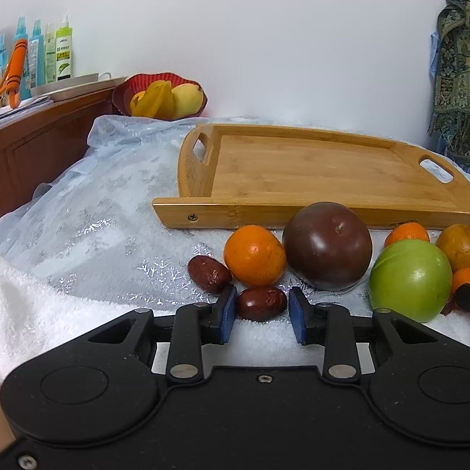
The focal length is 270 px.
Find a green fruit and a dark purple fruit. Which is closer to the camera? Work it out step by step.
Green fruit: pixel (411, 274), depth ≈ 14.3 cm
Dark purple fruit: pixel (327, 242), depth ≈ 16.5 cm
Comparison: 14.3 < 16.5
Closer: green fruit
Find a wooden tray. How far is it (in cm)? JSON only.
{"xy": [257, 175], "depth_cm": 29.2}
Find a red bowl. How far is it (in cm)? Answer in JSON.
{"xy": [136, 84], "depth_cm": 52.9}
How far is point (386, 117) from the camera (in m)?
0.73
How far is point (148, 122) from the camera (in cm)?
41.8
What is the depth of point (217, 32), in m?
0.57
